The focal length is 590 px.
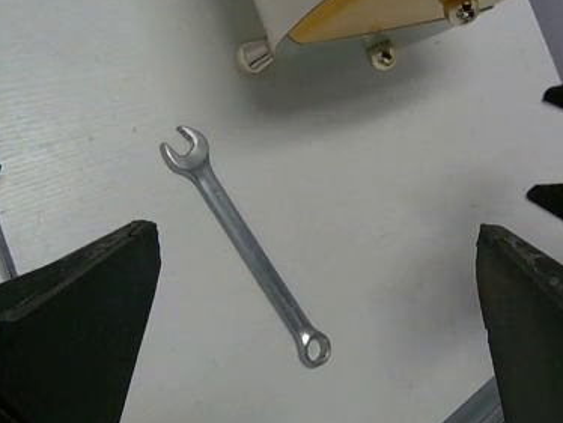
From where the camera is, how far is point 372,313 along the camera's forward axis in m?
0.46

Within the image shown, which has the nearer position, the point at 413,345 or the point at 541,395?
the point at 541,395

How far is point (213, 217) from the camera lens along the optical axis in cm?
40.1

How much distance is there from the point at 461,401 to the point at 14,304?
0.46 metres

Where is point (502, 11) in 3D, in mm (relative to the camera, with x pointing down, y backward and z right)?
(-222, -624, 245)

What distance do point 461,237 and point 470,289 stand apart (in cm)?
4.7

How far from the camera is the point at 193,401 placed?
1.229 ft

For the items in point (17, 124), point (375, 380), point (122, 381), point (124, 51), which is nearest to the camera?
point (122, 381)

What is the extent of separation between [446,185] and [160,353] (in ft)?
0.95

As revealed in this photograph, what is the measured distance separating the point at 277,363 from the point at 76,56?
0.777 feet

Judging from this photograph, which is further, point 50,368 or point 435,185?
point 435,185

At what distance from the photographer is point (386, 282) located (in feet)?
1.54

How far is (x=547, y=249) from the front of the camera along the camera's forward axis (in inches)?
23.15

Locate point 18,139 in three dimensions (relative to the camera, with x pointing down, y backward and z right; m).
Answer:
(-0.042, -0.347, -0.149)

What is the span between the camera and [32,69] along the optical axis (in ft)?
1.17

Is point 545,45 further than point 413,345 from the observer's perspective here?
Yes

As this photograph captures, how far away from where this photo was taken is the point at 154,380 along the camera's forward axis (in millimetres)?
365

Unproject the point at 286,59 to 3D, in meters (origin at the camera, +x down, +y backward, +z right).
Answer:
(-0.119, -0.456, 0.005)

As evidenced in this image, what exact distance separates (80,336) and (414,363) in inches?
15.70

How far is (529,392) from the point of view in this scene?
0.11 metres

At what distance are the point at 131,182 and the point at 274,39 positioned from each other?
0.411 feet

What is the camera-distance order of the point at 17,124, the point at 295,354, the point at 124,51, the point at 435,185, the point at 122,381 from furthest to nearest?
the point at 435,185
the point at 295,354
the point at 124,51
the point at 17,124
the point at 122,381

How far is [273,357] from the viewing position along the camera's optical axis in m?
0.41
